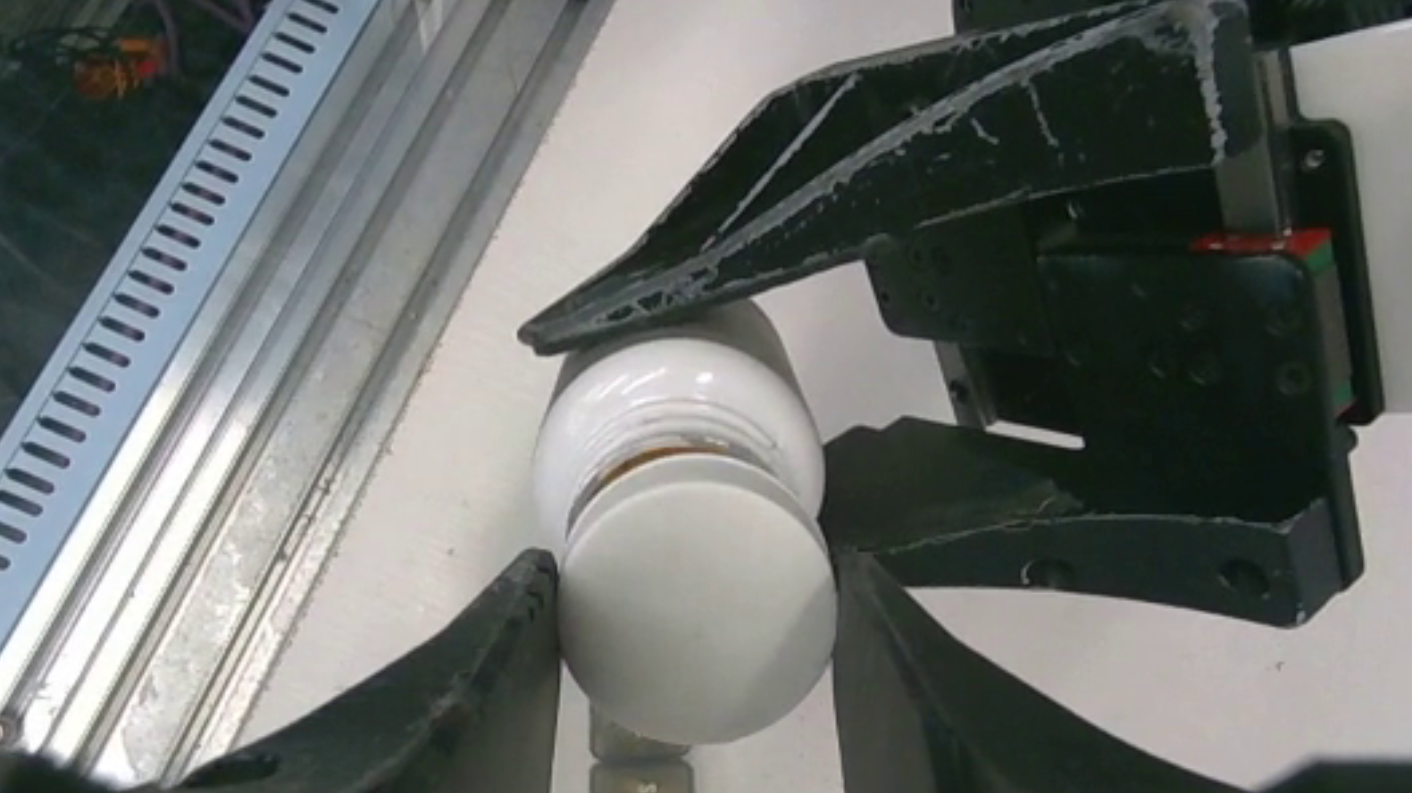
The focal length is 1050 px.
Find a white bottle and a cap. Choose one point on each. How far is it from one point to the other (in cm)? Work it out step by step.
White bottle: pixel (681, 472), depth ≈ 13.8 cm
Cap: pixel (697, 596), depth ≈ 13.8 cm
Gap in the image plane ≈ 1.6 cm
Depth gap = 13.8 - 13.8 = 0.0 cm
Straight-line distance = √(gap in the image plane² + depth gap²) = √(1.6² + 0.0²) = 1.6 cm
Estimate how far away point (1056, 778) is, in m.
0.073
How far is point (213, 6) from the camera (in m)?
0.439
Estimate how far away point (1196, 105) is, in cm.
13.4
